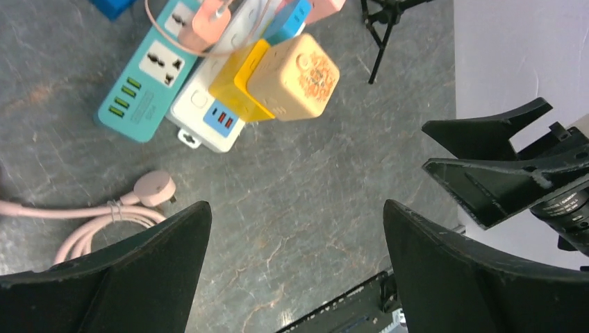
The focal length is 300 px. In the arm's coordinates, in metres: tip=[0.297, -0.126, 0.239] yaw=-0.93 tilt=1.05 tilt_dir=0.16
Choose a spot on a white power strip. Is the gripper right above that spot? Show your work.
White power strip: at (193, 102)
Where the gripper would land: (174, 186)
Gap right in the image ≈ 0.019 m
Gap up in the image ≈ 0.088 m
Image right, in the arm's axes = (cos(yaw), sin(yaw)) = (cos(-0.93), sin(-0.93)) = (0.598, -0.802)
Image up, in the arm's axes = (-sin(yaw), cos(yaw)) = (0.802, 0.598)
Move = gap right × image right + gap up × image up = 0.019 × (0.598, -0.802) + 0.088 × (0.802, 0.598) = (0.082, 0.037) m
Target = tip + move = (0.297, -0.126) + (0.082, 0.037) = (0.379, -0.089) m
Length of the move = √(0.082² + 0.037²) = 0.090 m
Lined up (within 0.02 m)? 0.090 ≥ 0.02, so no
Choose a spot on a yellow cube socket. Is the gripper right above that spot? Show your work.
Yellow cube socket: at (228, 90)
Where the gripper would land: (174, 186)
Gap right in the image ≈ 0.041 m
Gap up in the image ≈ 0.095 m
Image right, in the arm's axes = (cos(yaw), sin(yaw)) = (cos(-0.93), sin(-0.93)) = (0.598, -0.802)
Image up, in the arm's axes = (-sin(yaw), cos(yaw)) = (0.802, 0.598)
Move = gap right × image right + gap up × image up = 0.041 × (0.598, -0.802) + 0.095 × (0.802, 0.598) = (0.101, 0.024) m
Target = tip + move = (0.297, -0.126) + (0.101, 0.024) = (0.398, -0.102) m
Length of the move = √(0.101² + 0.024²) = 0.104 m
Lined up (within 0.02 m)? 0.104 ≥ 0.02, so no
